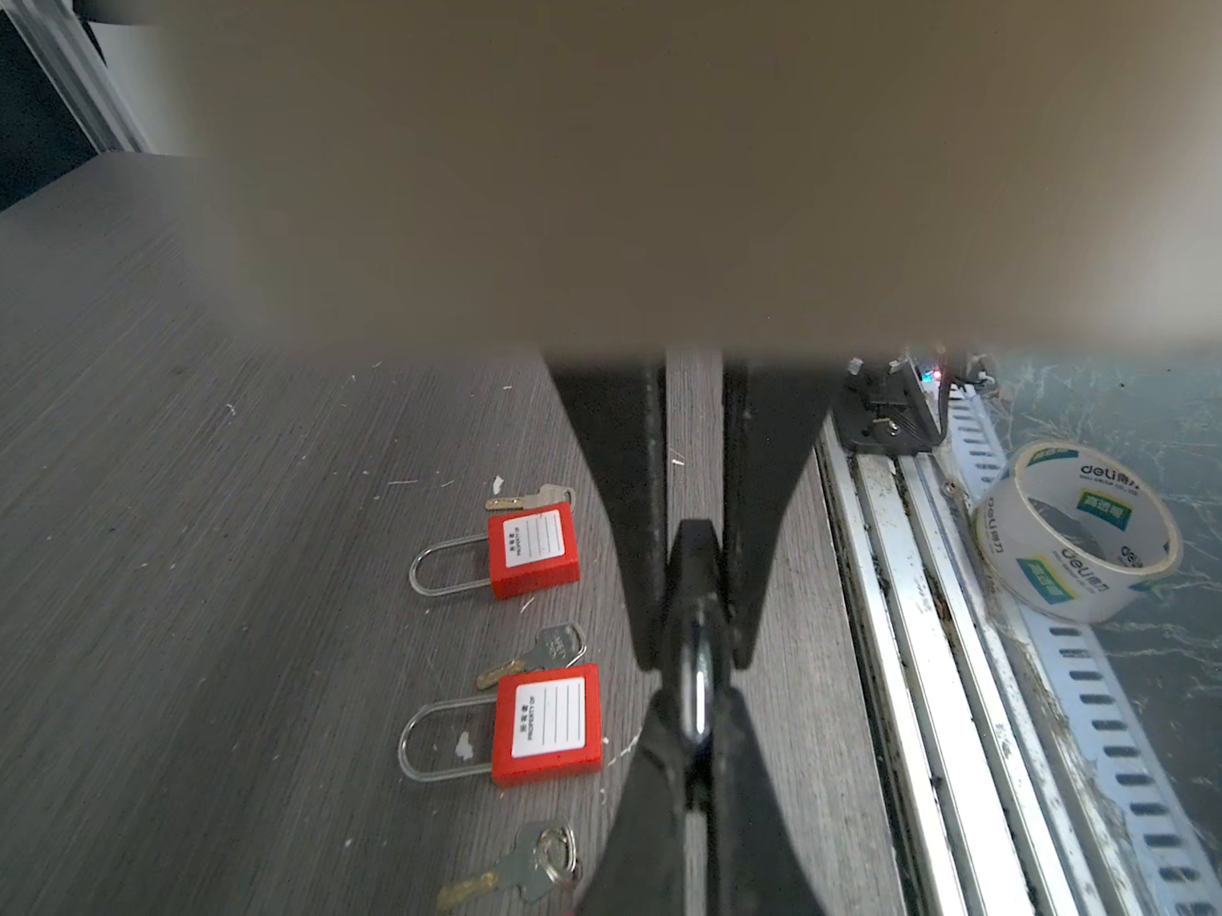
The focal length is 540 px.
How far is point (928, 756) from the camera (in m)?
0.26
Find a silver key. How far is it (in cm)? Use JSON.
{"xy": [541, 864], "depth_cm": 21.8}
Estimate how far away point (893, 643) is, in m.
0.29
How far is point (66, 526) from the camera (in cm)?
29.4
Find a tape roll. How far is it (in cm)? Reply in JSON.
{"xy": [1044, 549], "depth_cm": 28.7}
